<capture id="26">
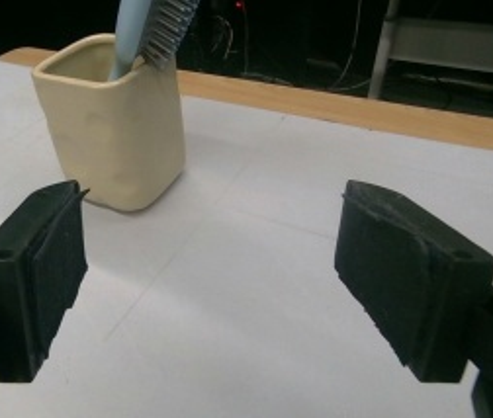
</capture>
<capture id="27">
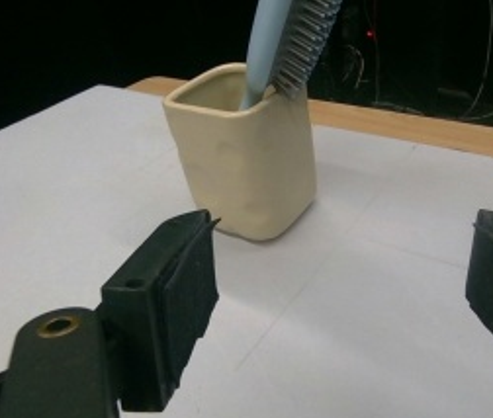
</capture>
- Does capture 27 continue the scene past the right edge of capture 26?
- No.
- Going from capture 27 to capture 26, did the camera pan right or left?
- Right.
